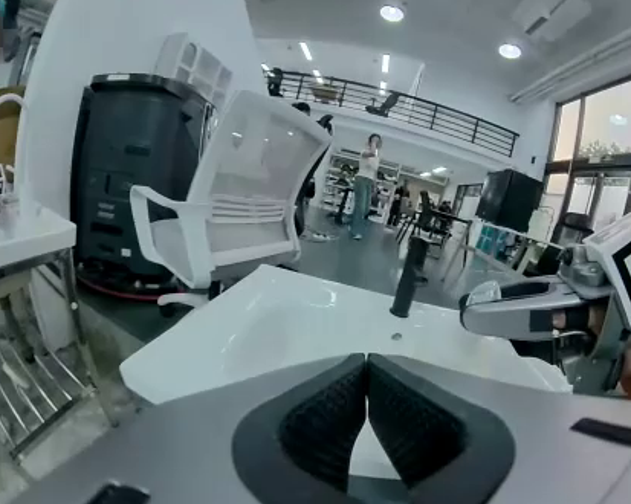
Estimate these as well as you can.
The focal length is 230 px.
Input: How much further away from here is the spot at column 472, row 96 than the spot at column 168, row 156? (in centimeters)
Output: 348
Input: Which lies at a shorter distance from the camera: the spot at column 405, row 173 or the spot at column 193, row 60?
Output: spot at column 193, row 60
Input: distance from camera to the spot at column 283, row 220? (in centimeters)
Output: 96
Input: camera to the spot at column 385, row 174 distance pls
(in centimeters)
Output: 583
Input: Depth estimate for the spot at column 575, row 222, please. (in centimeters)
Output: 141
